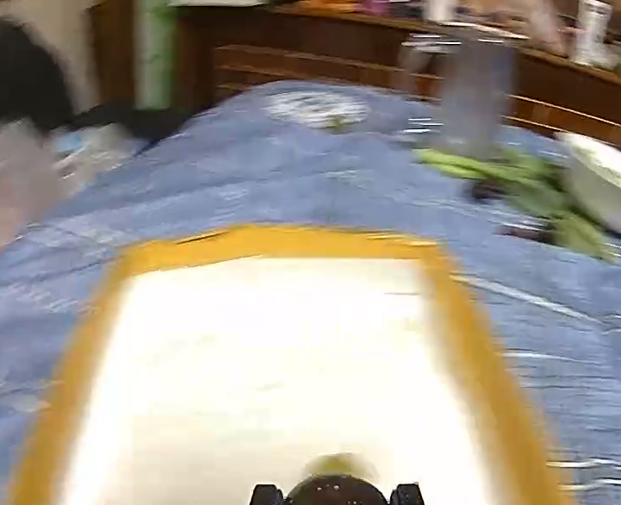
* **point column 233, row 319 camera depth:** 29.3 cm
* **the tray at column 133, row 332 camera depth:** 27.8 cm
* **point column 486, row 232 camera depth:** 41.9 cm
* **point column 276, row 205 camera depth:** 40.7 cm
